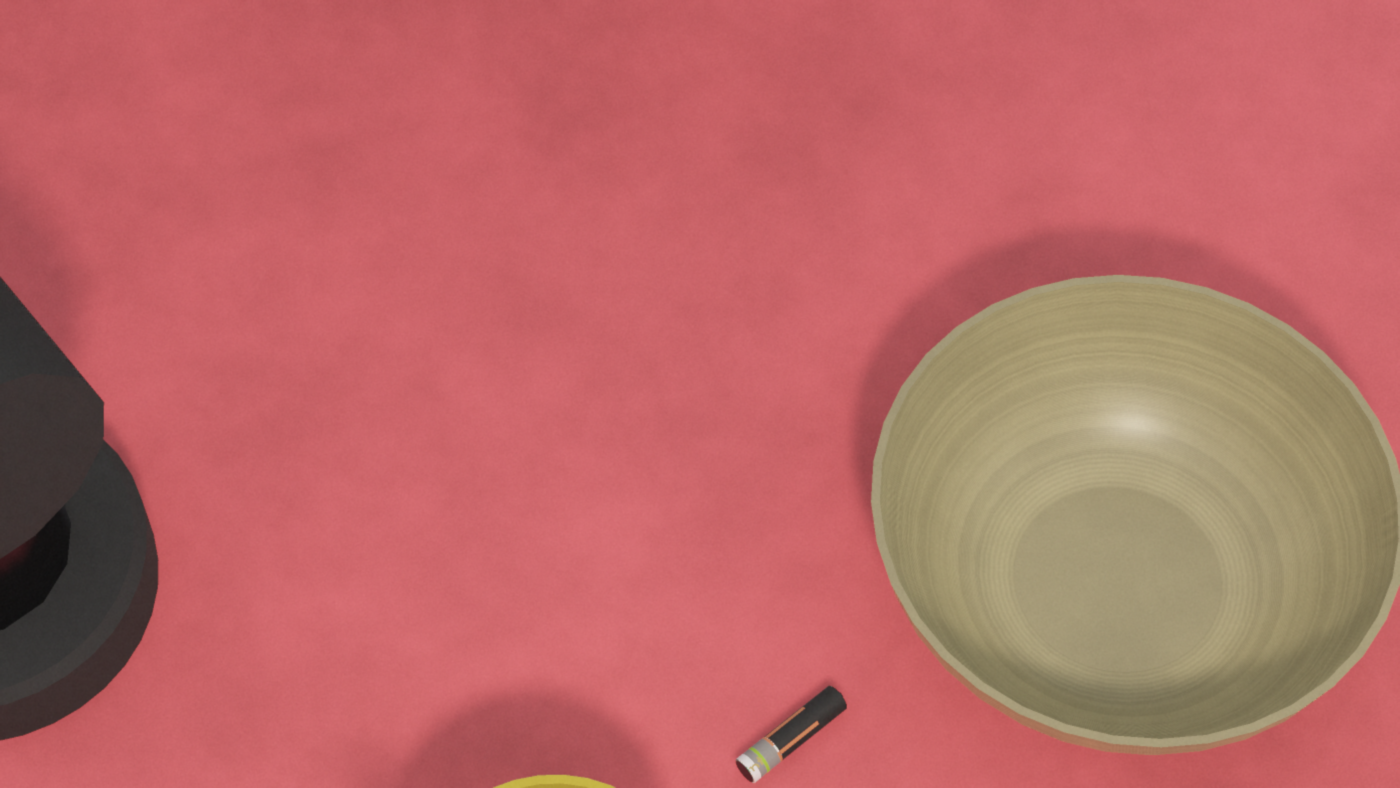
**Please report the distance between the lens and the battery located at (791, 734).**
Close to 104.3 centimeters.

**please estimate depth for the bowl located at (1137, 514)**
Around 109.4 centimeters.

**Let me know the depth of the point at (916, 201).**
I'd say 116.9 centimeters.

